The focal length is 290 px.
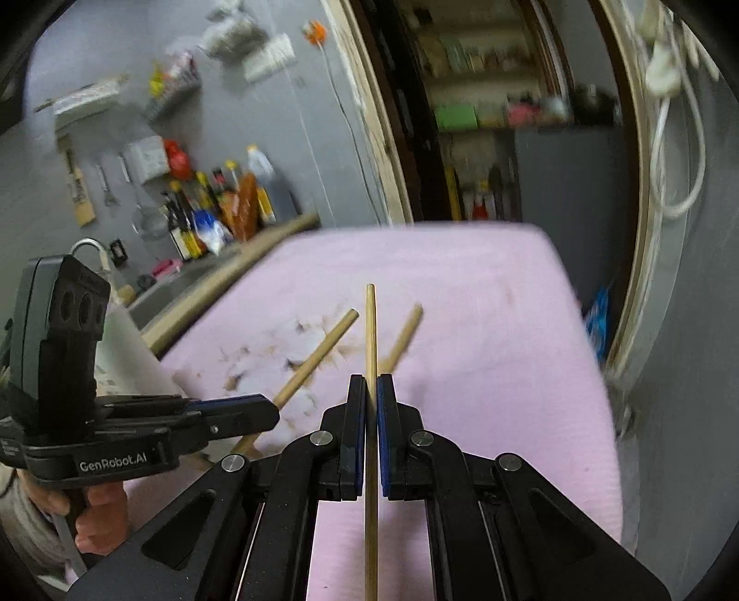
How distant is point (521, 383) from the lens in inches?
6.20

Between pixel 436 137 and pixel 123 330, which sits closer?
pixel 123 330

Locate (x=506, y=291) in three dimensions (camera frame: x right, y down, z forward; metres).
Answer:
(0.131, -0.017, 0.243)

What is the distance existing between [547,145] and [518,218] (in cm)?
32.8

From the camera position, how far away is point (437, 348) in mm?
214

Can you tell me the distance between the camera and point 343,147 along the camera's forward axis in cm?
64.3

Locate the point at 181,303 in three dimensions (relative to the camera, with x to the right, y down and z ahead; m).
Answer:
(-0.371, -0.011, 0.484)

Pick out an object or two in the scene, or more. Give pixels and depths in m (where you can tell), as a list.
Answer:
- thin chopstick (370, 323)
- cloth (485, 323): 0.216 m

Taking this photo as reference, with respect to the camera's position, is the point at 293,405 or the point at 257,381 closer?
the point at 293,405

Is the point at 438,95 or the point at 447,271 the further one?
the point at 438,95

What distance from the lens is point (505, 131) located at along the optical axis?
0.823 m

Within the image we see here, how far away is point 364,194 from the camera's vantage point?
70.8 cm

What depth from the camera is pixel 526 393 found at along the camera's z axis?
0.150 m

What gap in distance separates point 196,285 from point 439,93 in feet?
5.951

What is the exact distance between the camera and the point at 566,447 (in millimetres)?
112

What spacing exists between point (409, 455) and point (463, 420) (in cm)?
9.3

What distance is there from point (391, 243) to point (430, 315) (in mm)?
180

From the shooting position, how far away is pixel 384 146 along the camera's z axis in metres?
0.618
